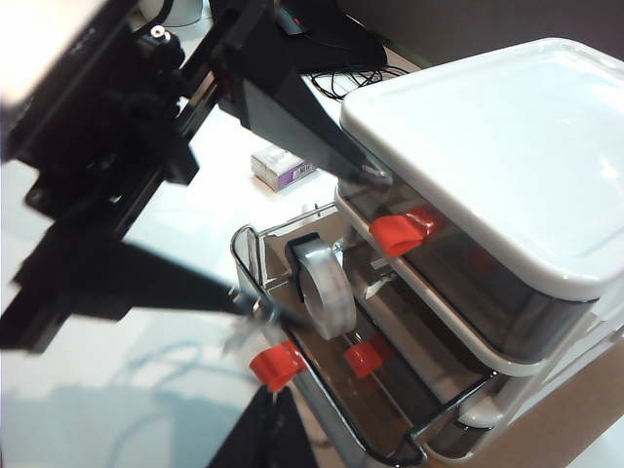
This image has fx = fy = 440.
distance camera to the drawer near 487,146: 17.4 cm.
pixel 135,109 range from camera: 17.4 cm.
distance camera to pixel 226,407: 34.7 cm.
